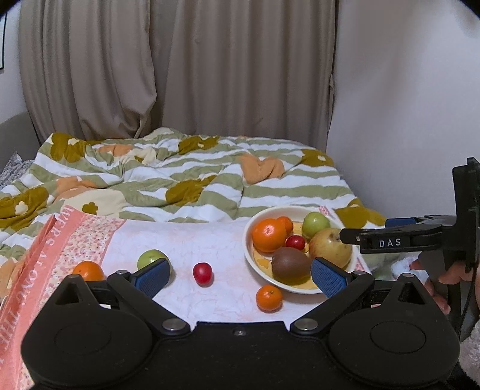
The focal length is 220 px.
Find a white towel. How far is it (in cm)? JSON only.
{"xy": [186, 246], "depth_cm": 38.9}
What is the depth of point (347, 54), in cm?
94.3
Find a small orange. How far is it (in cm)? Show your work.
Position in the image: (269, 297)
Edges: (255, 298), (283, 298)
Span in pixels = 283 − 255 = 28 px
Real span ≈ 3.8 cm
Distance = focal length × real span ÷ span in pixels = 220 × 3.8 ÷ 28 = 29.9 cm
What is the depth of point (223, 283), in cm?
33.3
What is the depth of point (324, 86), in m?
1.179
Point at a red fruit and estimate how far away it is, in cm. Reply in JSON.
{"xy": [203, 272], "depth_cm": 32.2}
